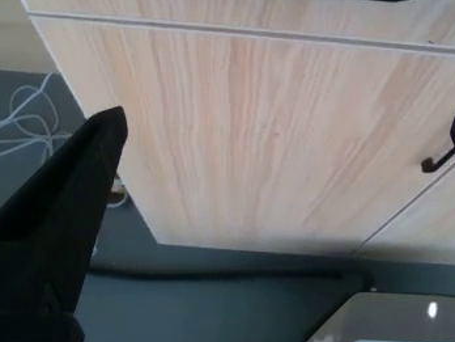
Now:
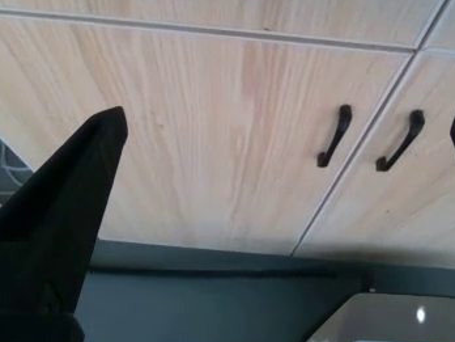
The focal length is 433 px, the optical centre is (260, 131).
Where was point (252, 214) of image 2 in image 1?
[328, 217]
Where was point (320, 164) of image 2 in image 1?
[427, 169]
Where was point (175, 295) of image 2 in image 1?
[233, 298]
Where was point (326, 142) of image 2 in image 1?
[442, 148]
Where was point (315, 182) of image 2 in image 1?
[409, 187]
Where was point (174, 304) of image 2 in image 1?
[232, 307]
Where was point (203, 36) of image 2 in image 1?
[364, 48]
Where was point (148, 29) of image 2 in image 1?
[310, 42]
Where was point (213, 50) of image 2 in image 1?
[368, 62]
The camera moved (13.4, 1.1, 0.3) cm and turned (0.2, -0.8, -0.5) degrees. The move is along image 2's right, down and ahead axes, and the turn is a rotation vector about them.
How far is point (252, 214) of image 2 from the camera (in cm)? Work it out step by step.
Match in image 1: (328, 217)
Lens distortion: small
Corrected for the turn = (328, 217) rotated by (-0.2, 0.8, 0.5) degrees = (333, 219)
Shift in x = 333 - 252 = 81 px
Pixels from centre = 333 - 260 = 73 px
Depth = (focal length * move right - pixels from centre * move ahead) / shift = (433 * 13.4 - 73 * 0.3) / 81 = (5802.2 - 21.9) / 81 = 5780.3 / 81 = 71.4 cm
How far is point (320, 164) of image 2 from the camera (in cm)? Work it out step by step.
Match in image 1: (427, 169)
Lens distortion: small
Corrected for the turn = (427, 169) rotated by (-0.2, 0.8, 0.5) degrees = (434, 172)
Shift in x = 434 - 320 = 114 px
Pixels from centre = 434 - 260 = 174 px
Depth = (focal length * move right - pixels from centre * move ahead) / shift = (433 * 13.4 - 174 * 0.3) / 114 = (5802.2 - 52.2) / 114 = 5750 / 114 = 50.4 cm
